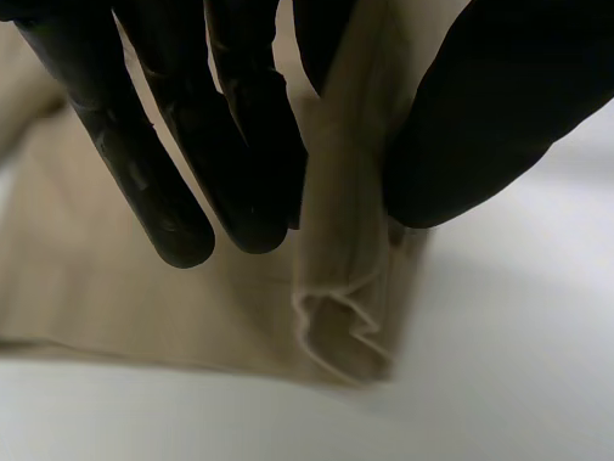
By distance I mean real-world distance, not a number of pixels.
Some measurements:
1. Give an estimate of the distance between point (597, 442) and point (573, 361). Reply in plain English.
About 30 mm.
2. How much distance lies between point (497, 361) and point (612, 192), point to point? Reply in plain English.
About 95 mm, straight-line.
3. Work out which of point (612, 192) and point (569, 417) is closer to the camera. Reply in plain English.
Point (569, 417) is nearer.
